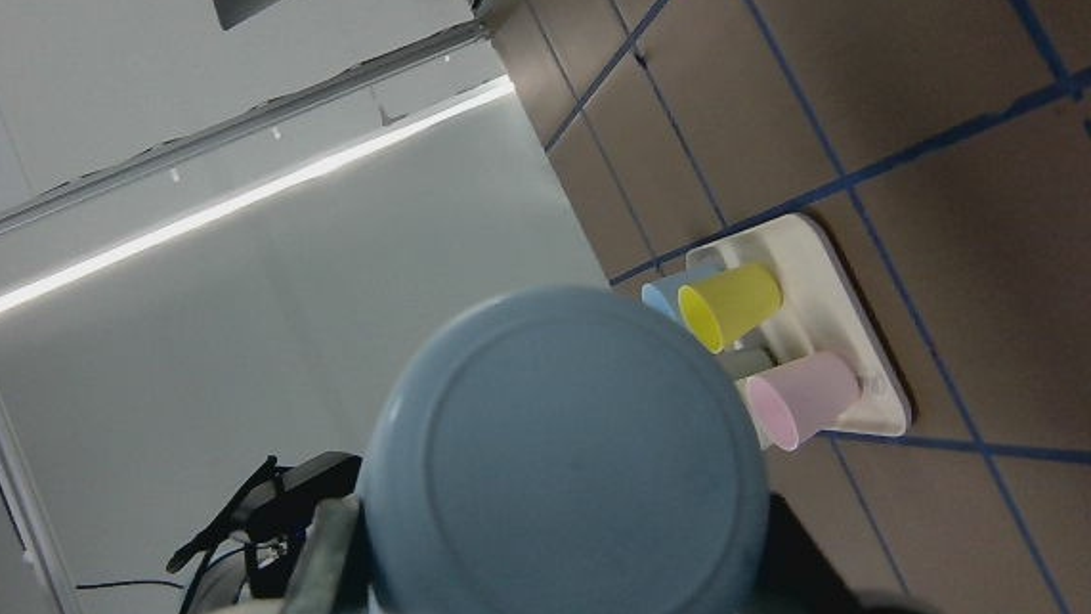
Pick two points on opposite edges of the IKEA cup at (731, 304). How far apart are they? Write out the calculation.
Physical span ≈ 6.7 cm
Opposite edges: (717, 276), (746, 334)
Apparent span = √((746 - 717)² + (334 - 276)²) = 65 px
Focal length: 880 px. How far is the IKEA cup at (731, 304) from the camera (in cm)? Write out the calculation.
Distance from the camera = focal length · physical span / apparent span = 880 · 6.7 / 65 = 90.7 cm
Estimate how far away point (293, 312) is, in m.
2.55
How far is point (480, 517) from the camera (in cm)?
13.0
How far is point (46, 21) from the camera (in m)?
2.64
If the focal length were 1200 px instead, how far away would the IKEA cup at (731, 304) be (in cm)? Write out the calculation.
Distance from the camera = focal length · physical span / apparent span = 1200 · 6.7 / 65 = 123.7 cm
